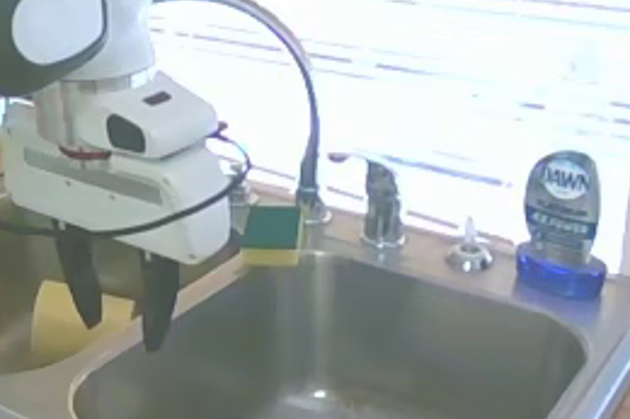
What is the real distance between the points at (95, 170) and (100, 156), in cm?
2.4
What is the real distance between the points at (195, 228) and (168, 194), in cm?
2.9
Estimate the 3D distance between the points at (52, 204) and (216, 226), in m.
0.146
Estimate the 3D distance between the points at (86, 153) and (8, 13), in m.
0.151
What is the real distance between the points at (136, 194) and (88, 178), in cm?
4.8
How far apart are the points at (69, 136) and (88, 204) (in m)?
0.068
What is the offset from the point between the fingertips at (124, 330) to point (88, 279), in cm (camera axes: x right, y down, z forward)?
-2.9, -4.0, 0.2
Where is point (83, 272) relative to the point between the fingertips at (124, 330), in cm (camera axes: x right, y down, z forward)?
-3.2, -4.6, -0.5
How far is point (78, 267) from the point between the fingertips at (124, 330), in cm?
6.2
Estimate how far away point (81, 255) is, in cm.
74.1
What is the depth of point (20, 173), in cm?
72.7
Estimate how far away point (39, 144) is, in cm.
69.9
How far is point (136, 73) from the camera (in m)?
0.635
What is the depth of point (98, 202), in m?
0.682
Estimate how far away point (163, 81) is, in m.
0.661
